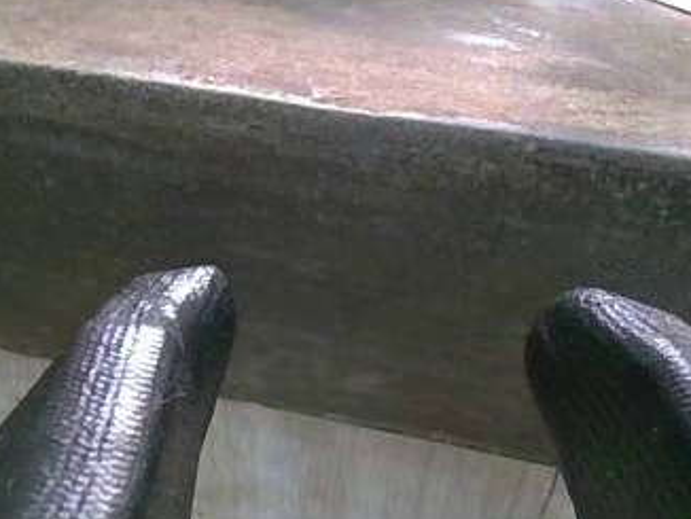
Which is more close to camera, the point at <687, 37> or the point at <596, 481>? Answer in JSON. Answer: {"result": "point at <596, 481>"}
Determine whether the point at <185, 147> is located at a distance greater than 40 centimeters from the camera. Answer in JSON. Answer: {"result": false}
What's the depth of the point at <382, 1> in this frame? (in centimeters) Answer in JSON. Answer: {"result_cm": 20.9}
